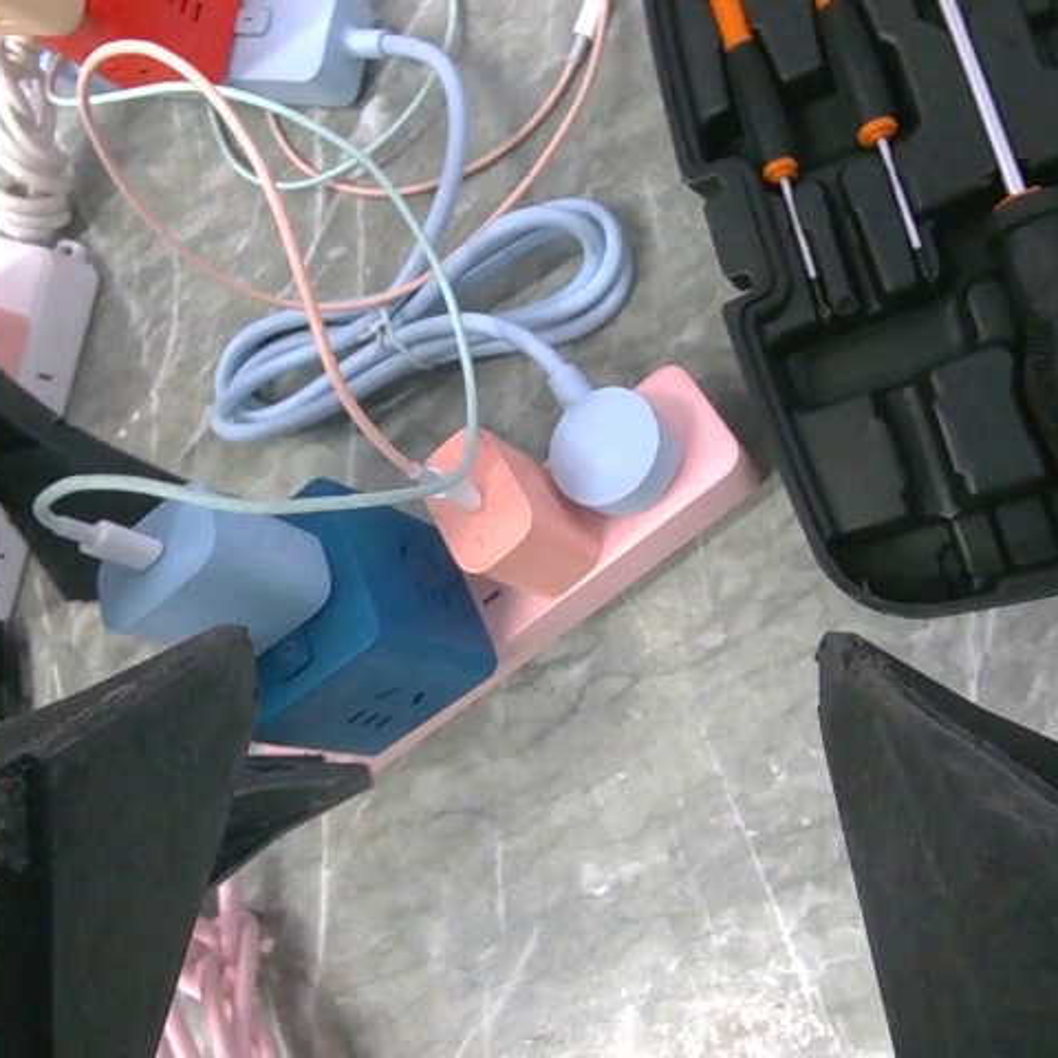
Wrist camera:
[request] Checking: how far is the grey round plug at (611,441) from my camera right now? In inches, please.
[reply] 11.0in
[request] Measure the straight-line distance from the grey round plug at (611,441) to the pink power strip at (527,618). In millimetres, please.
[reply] 65mm
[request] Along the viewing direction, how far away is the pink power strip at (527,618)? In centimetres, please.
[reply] 30.4cm
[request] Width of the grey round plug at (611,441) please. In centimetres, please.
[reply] 3.8cm
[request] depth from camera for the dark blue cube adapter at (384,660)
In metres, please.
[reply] 0.265m
